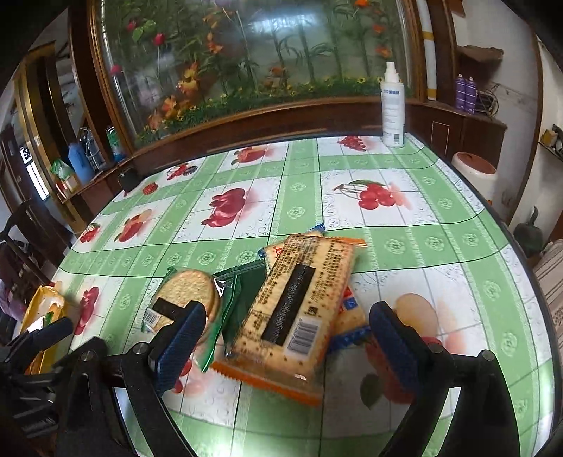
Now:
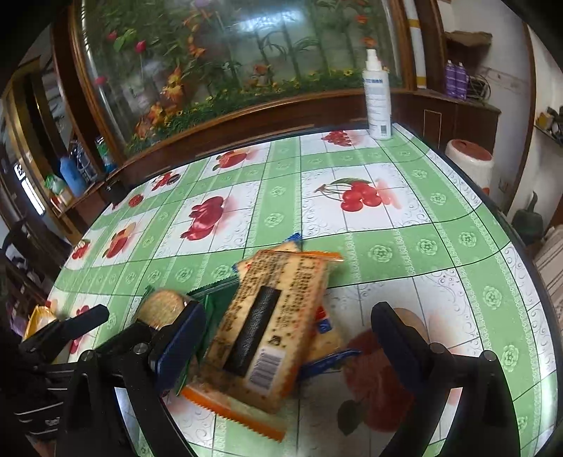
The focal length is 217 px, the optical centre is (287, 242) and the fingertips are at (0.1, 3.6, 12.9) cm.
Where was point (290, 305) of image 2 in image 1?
[324, 281]
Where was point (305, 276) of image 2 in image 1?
[336, 257]
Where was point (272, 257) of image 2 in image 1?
[303, 240]
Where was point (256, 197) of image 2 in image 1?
[278, 191]
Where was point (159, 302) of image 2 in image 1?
[183, 282]
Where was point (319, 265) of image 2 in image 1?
[348, 249]
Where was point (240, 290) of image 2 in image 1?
[275, 268]
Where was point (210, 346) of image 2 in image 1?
[246, 318]
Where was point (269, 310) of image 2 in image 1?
[304, 285]
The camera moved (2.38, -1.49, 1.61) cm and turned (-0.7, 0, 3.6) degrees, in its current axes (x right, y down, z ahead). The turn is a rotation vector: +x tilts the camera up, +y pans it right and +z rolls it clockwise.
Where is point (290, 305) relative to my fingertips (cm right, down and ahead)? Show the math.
Same point in image 1: (324, 281)
Lens distortion: small
With the camera's turn undone = (324, 281) rotated by (0.7, 0, -3.6) degrees = (326, 276)
Disparity in x = 326 - 290 = 36 px
Pixels from centre = 326 - 287 = 39 px
Depth = (focal length × move right - pixels from centre × move ahead) / disparity = (217 × 2.38 - 39 × 1.61) / 36 = (516.46 - 62.79) / 36 = 453.67 / 36 = 12.6 cm
Right of the camera = (x - centre x) × depth / focal length = (290 - 287) × 12.6 / 217 = 0.2 cm
Down from the camera = (y - centre y) × depth / focal length = (305 - 242) × 12.6 / 217 = 3.7 cm
From the fingertips = (right, down, depth) - fingertips = (0.2, 3.7, 12.6) - (0.1, 3.6, 12.9) = (0.1, 0.1, -0.3) cm
Between the fingers? yes
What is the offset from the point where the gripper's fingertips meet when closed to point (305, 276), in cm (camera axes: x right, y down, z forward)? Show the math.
Same point in image 1: (336, 257)
Lens distortion: small
With the camera's turn undone = (336, 257) rotated by (0.7, 0, -3.6) degrees = (337, 251)
Disparity in x = 337 - 305 = 32 px
Pixels from centre = 337 - 287 = 50 px
Depth = (focal length × move right - pixels from centre × move ahead) / disparity = (217 × 2.38 - 50 × 1.61) / 32 = (516.46 - 80.5) / 32 = 435.96 / 32 = 13.6 cm
Right of the camera = (x - centre x) × depth / focal length = (305 - 287) × 13.6 / 217 = 1.1 cm
Down from the camera = (y - centre y) × depth / focal length = (276 - 242) × 13.6 / 217 = 2.1 cm
From the fingertips = (right, down, depth) - fingertips = (1.1, 2.1, 13.6) - (0.1, 3.6, 12.9) = (1.0, -1.5, 0.7) cm
Between the fingers? maybe
